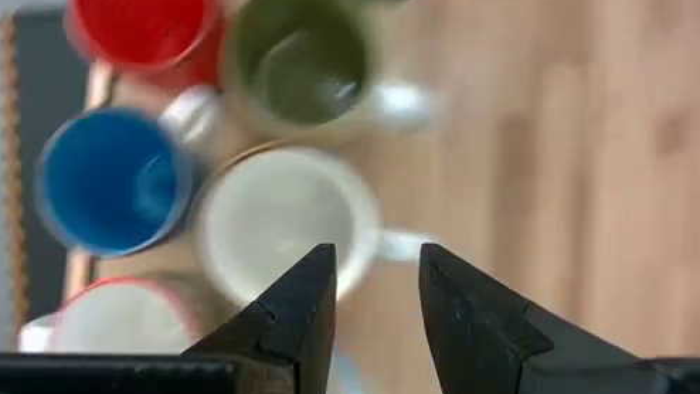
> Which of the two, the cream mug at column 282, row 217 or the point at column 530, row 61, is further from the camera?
point at column 530, row 61
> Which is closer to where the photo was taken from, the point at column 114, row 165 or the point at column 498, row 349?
point at column 498, row 349
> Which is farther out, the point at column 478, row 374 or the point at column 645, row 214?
point at column 645, row 214
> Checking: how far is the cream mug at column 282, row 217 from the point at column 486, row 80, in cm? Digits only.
21.0
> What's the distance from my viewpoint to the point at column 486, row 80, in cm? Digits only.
39.1
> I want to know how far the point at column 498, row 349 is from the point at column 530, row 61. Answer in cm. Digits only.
37.6
